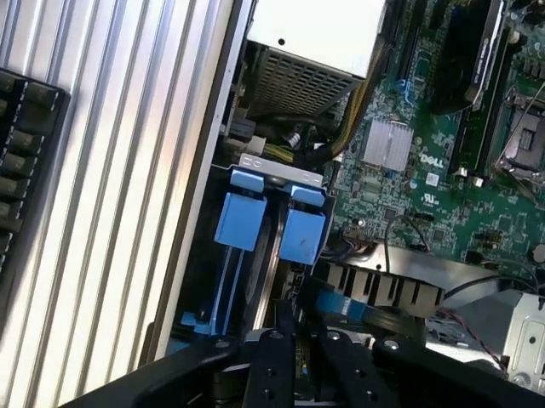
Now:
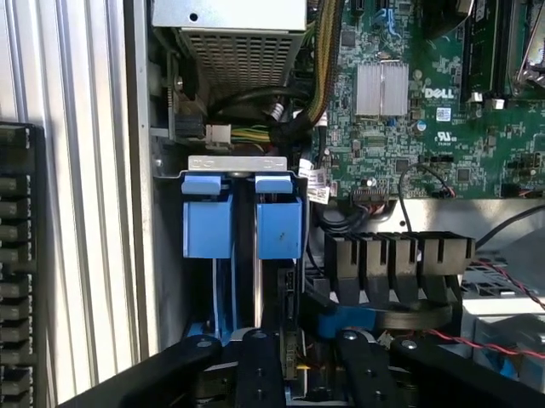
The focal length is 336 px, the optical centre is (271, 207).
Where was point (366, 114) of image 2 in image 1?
[370, 162]
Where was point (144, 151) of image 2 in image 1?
[212, 138]
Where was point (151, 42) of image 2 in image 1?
[240, 50]
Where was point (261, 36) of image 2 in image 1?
[327, 73]
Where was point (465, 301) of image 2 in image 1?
[427, 343]
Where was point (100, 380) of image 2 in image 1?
[47, 361]
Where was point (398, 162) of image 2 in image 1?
[387, 211]
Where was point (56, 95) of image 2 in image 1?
[92, 70]
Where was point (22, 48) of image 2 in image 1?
[72, 19]
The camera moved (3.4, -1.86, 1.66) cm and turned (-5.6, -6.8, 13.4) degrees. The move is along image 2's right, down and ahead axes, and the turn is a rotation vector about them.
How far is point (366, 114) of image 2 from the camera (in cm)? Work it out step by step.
Match in image 1: (370, 162)
Lens distortion: small
Corrected for the turn = (370, 162) rotated by (5.6, 6.8, -13.4) degrees = (399, 97)
Shift in x = 399 - 366 = 33 px
Pixels from centre = 399 - 271 = 128 px
Depth = (focal length · move right - pixels from centre · move ahead) / shift = (336 · 3.4 - 128 · 1.66) / 33 = (1142.4 - 212.48) / 33 = 929.92 / 33 = 28.2 cm
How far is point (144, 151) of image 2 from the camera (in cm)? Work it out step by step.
Match in image 1: (212, 138)
Lens distortion: small
Corrected for the turn = (212, 138) rotated by (5.6, 6.8, -13.4) degrees = (233, 116)
Shift in x = 233 - 144 = 89 px
Pixels from centre = 233 - 271 = -38 px
Depth = (focal length · move right - pixels from centre · move ahead) / shift = (336 · 3.4 - (-38) · 1.66) / 89 = (1142.4 - (-63.08)) / 89 = 1205.48 / 89 = 13.5 cm
